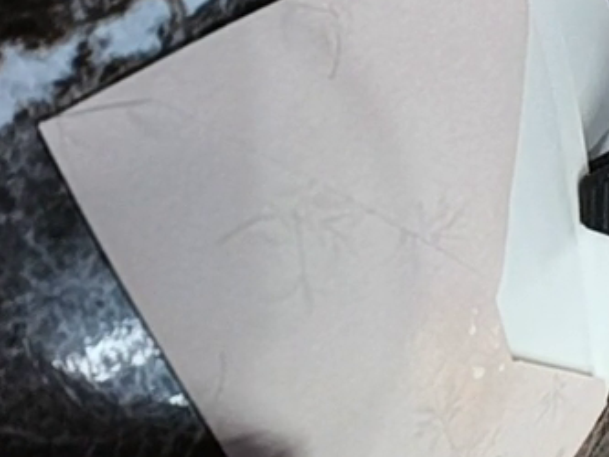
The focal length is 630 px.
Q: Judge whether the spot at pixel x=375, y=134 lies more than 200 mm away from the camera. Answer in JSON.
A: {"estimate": false}
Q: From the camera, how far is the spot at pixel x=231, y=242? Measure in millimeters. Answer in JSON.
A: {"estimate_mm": 88}
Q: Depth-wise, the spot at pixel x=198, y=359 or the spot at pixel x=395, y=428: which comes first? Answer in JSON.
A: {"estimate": "spot at pixel x=198, y=359"}
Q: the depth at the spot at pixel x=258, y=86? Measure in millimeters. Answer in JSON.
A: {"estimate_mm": 87}
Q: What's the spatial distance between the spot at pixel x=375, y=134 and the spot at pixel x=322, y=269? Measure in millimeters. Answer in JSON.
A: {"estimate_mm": 24}
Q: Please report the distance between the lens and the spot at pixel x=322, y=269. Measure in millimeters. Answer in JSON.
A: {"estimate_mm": 99}
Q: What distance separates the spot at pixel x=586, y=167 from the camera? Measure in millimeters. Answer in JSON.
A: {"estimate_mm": 155}
